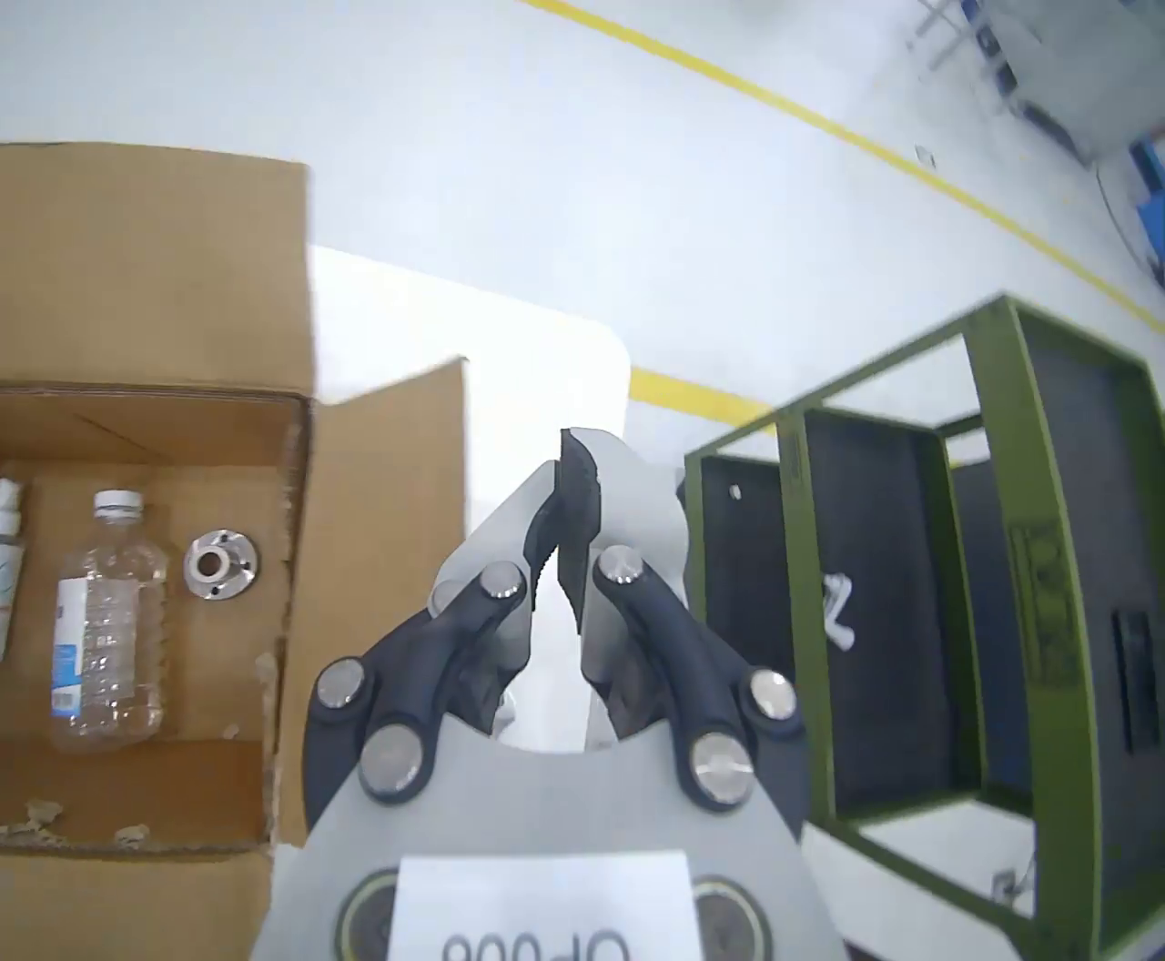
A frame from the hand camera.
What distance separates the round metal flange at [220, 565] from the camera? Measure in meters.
0.339

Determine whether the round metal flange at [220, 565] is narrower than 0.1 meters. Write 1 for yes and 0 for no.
1

